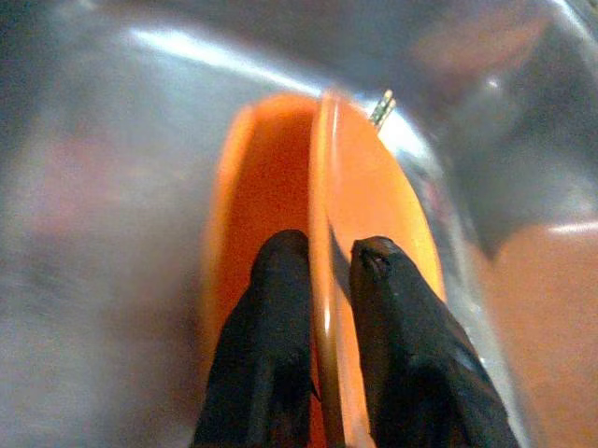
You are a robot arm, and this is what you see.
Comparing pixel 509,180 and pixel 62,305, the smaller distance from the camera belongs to pixel 62,305.
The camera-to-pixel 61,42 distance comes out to 18.8 centimeters.
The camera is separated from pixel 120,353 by 16.4 centimeters.
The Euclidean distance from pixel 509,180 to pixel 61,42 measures 30.6 centimeters.
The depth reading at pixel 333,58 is 27.5 centimeters.
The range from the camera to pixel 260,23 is 24.8 centimeters.
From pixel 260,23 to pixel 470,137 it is 18.7 centimeters.
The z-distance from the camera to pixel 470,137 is 31.0 centimeters.
